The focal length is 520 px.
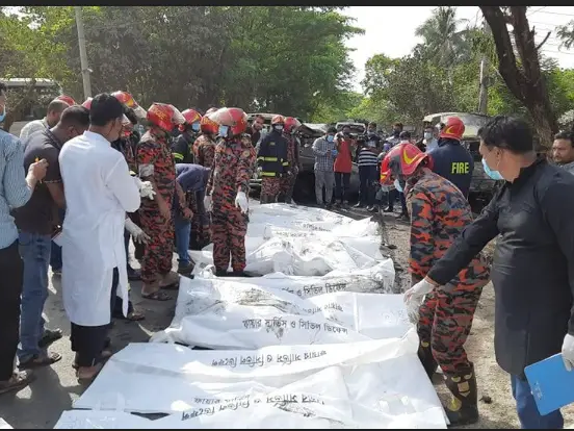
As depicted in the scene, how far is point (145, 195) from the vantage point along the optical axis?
376 cm

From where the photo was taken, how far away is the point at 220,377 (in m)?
3.03

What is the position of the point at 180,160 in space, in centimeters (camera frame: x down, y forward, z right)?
(-64, 614, -125)

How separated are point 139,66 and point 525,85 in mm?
16762

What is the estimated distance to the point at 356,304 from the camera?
156 inches

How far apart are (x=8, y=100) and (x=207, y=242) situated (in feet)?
33.6

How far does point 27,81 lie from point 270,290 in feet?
45.6

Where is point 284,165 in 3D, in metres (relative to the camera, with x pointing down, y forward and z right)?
(-0.85, 8.81, -0.05)

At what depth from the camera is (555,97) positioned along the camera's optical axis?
413 inches

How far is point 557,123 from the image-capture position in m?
6.65

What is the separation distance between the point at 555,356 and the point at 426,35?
4219 cm

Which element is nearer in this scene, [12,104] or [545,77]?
[545,77]

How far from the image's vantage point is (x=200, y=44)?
2013 centimetres

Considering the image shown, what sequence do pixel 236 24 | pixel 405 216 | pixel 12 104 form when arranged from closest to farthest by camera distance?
pixel 405 216
pixel 12 104
pixel 236 24

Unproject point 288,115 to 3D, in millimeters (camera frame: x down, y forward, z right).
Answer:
(-5031, 26290, 72)

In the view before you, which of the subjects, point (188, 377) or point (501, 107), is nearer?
point (188, 377)

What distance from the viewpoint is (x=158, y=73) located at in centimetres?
2059

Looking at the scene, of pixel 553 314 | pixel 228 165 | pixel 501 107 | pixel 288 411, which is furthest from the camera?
pixel 501 107

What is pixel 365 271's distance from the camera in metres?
4.78

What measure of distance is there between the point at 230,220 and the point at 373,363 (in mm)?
2434

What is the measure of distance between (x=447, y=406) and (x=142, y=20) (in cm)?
1980

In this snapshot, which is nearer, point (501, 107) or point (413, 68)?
point (501, 107)

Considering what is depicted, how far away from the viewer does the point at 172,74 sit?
20837 mm
